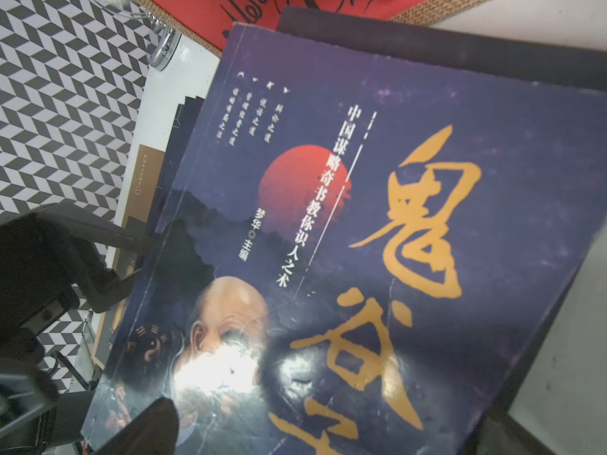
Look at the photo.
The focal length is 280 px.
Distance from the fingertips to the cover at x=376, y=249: 2.2 inches.
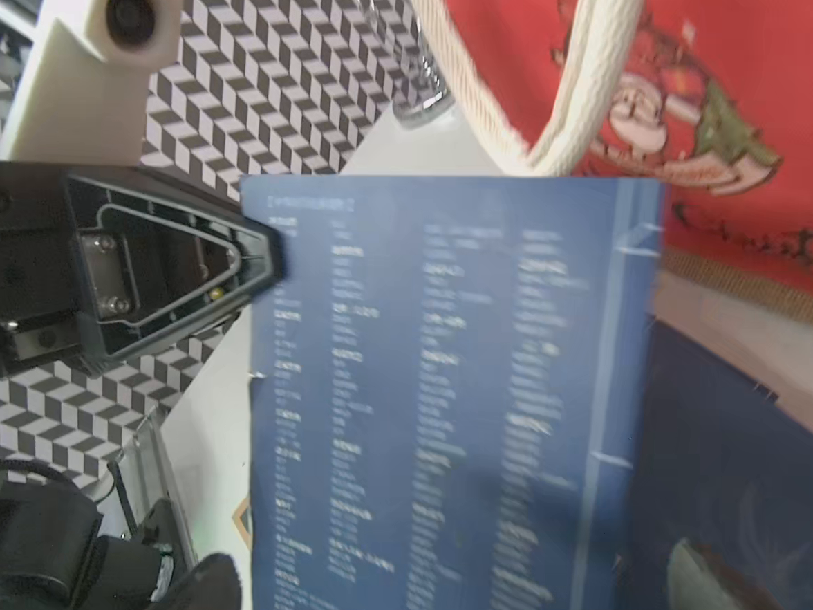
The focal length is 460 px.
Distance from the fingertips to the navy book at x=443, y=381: 2.2 inches.
